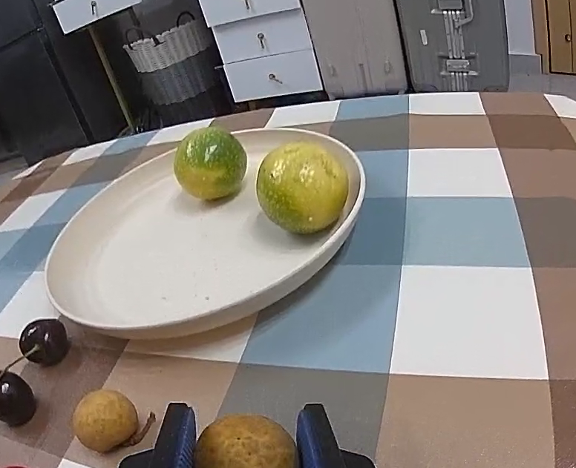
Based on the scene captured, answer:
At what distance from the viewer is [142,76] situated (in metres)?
2.06

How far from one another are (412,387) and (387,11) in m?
1.64

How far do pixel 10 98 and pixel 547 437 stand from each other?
2.72 meters

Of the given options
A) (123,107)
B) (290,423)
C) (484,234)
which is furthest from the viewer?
(123,107)

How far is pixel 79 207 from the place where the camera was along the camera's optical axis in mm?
425

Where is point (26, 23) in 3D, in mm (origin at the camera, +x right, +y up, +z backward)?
(-1230, 1100, -1804)

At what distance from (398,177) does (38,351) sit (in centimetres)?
26.9

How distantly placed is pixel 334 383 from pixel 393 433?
3.8 centimetres

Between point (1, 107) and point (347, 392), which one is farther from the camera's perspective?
point (1, 107)

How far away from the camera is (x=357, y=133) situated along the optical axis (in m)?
0.40

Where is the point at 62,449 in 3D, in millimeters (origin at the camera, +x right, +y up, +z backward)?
(-114, -107, -192)

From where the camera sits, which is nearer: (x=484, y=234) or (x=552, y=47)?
(x=484, y=234)

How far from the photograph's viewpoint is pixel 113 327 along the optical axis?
212mm

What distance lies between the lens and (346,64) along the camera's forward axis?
1706 millimetres

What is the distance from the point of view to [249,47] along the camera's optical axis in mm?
1789

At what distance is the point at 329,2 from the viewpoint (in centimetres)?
155.3

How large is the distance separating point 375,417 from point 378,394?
0.01 m

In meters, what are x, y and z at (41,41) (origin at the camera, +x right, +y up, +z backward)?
(-1.162, 0.998, -1.862)

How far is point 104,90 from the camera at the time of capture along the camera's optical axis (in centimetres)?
219.2

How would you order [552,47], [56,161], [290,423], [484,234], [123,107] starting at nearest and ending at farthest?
[290,423], [484,234], [56,161], [552,47], [123,107]

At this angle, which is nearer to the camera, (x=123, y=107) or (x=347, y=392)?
(x=347, y=392)

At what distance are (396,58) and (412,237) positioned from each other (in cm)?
156.3

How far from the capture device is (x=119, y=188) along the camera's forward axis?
14.28 inches
